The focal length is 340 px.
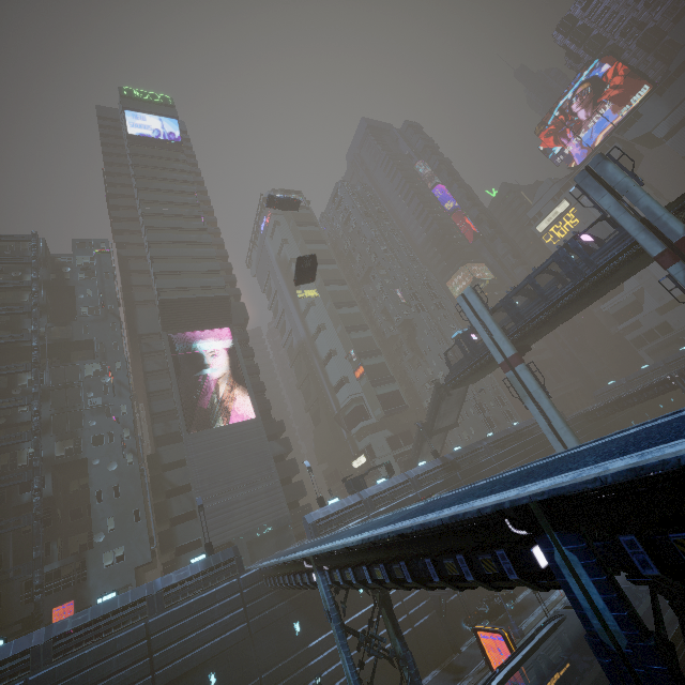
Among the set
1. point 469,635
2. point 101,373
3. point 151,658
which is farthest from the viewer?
point 101,373

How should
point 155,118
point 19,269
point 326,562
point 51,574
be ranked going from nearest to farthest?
point 326,562 < point 51,574 < point 19,269 < point 155,118

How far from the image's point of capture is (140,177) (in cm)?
5612

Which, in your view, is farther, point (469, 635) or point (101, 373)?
point (101, 373)

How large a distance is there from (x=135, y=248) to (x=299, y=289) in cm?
3094

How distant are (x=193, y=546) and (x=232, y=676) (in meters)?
17.2

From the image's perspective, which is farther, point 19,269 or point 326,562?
point 19,269

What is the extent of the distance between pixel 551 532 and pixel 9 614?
4332 cm

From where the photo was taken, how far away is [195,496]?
36.8 meters

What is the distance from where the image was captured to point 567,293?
27984 mm

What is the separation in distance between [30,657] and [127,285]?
4330 cm

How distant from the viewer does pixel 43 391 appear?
38281 millimetres

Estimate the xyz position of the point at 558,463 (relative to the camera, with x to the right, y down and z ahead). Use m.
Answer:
(4.98, 2.80, 7.91)

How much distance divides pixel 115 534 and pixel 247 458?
14.2 meters

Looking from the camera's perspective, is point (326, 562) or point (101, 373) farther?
point (101, 373)

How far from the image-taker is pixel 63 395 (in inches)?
1533

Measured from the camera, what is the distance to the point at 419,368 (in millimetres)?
77062

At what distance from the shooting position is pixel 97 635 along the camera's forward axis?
71.5 ft

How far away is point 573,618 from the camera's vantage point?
16734 millimetres

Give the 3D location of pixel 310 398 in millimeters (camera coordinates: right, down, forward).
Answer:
(-7018, 12489, 76125)

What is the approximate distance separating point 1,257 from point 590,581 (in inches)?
2421

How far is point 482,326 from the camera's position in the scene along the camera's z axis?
1335 inches

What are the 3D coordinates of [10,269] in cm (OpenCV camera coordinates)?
(-4300, -949, 4431)
